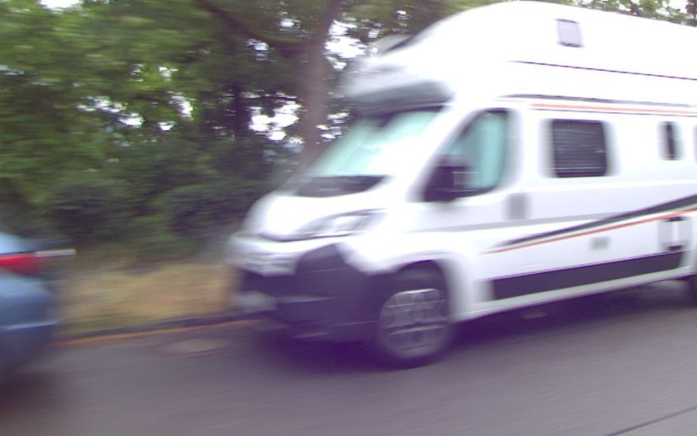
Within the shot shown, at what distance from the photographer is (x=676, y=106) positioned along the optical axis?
21.6ft

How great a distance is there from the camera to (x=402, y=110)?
5763mm

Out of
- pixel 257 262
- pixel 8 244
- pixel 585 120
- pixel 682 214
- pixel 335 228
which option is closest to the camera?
pixel 8 244

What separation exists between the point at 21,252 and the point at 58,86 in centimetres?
946

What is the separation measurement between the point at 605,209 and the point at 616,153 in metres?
0.57

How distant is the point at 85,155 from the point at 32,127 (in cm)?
93

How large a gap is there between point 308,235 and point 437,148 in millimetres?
1203

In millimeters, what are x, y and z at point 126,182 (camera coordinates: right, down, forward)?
(-3836, -625, 12095)

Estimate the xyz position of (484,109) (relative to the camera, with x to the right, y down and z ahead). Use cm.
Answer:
(115, -87, 541)

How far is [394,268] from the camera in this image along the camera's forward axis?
506 centimetres

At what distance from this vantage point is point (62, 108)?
13.2 meters

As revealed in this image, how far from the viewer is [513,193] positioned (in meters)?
5.63

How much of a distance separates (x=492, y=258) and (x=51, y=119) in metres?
10.4

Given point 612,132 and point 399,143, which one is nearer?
point 399,143

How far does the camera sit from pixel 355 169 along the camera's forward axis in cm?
556

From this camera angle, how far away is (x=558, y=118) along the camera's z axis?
19.1 ft

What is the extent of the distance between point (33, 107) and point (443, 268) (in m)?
9.10

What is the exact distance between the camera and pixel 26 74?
11.2m

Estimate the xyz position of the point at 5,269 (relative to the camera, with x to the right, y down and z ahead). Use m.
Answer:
(-2.02, 0.28, 4.25)

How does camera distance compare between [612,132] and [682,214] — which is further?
[682,214]

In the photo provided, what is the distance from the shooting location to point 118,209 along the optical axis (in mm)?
10873

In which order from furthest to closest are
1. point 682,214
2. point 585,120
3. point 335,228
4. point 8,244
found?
1. point 682,214
2. point 585,120
3. point 335,228
4. point 8,244
